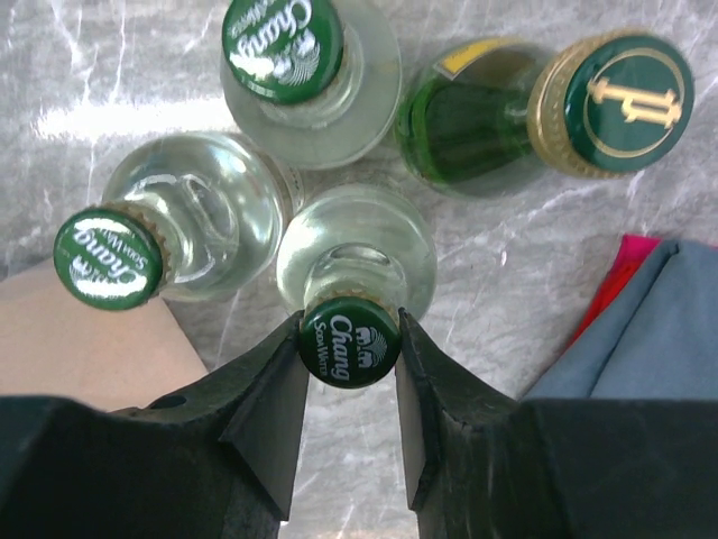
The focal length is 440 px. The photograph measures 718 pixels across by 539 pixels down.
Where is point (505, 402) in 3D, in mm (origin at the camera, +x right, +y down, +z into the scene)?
(23, 23, 73)

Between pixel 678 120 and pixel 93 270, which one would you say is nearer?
pixel 678 120

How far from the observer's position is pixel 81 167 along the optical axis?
10.45 inches

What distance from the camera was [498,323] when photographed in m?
0.30

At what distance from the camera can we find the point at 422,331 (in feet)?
0.40

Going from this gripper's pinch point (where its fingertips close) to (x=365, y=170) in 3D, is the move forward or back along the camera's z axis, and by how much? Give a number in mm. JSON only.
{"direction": "forward", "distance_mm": 118}

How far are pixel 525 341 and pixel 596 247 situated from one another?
0.253 ft

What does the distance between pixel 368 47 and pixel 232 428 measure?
4.34 inches

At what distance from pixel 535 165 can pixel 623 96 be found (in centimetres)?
4.4

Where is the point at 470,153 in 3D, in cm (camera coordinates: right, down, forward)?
(3.5, -3.8, 14.8)

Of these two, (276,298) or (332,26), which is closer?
(332,26)

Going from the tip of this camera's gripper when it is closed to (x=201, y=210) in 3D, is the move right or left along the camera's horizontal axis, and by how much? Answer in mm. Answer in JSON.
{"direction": "left", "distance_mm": 45}

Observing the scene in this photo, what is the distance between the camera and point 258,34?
9.4 centimetres

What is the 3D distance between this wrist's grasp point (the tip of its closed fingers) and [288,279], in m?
0.04

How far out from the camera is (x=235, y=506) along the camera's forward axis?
0.237 ft

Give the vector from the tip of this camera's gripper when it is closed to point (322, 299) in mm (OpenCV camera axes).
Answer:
(-7, -9, -23)

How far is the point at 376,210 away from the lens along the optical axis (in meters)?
0.17

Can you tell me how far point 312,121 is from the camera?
12.8 cm

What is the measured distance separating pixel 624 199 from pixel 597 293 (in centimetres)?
6.2

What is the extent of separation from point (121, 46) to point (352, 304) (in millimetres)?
229

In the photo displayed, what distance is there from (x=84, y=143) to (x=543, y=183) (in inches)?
10.98

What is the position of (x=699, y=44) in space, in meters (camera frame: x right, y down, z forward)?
(0.189, -0.127, 0.249)

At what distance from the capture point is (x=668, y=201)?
27.5 cm

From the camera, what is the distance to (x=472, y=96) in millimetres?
136

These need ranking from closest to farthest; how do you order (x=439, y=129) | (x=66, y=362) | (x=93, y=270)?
(x=93, y=270) → (x=439, y=129) → (x=66, y=362)

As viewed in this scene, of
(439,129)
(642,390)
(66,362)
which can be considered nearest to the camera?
(439,129)

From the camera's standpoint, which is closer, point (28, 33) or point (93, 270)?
point (93, 270)
